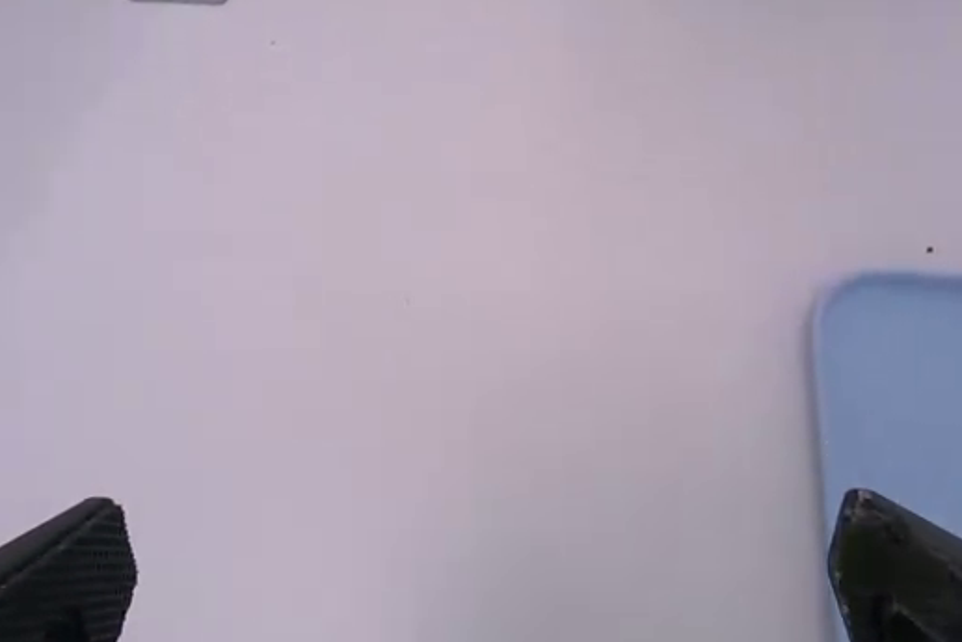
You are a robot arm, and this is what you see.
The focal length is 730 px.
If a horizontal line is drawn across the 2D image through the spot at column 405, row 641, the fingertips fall above it.
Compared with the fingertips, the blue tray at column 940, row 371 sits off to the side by 20.6 centimetres right.
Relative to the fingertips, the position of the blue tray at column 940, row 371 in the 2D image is higher.
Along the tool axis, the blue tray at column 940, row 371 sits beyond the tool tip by 19.9 centimetres.
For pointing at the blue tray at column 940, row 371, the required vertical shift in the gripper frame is down.
